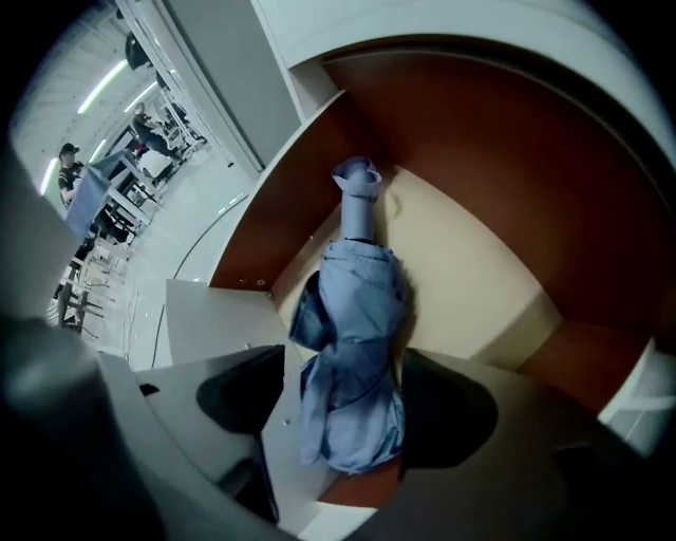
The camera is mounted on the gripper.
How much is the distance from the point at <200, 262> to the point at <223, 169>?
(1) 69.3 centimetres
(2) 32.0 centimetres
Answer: 1
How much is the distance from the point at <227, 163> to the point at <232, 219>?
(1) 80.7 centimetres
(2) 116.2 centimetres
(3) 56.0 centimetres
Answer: 3
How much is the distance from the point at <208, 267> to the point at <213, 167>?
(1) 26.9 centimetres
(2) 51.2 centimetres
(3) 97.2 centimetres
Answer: 3
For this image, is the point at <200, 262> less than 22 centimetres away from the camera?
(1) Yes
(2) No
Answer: 2
